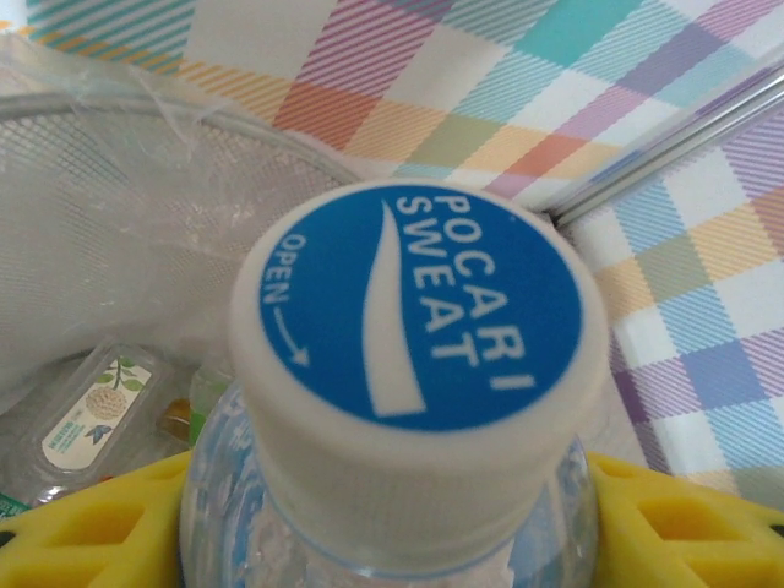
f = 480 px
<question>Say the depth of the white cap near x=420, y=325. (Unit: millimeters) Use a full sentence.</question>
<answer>The z-distance from the camera to the white cap near x=420, y=325 is 53 mm.</answer>
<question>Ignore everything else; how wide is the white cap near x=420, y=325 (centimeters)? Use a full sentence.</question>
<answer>The real-world width of the white cap near x=420, y=325 is close to 4.1 cm.</answer>
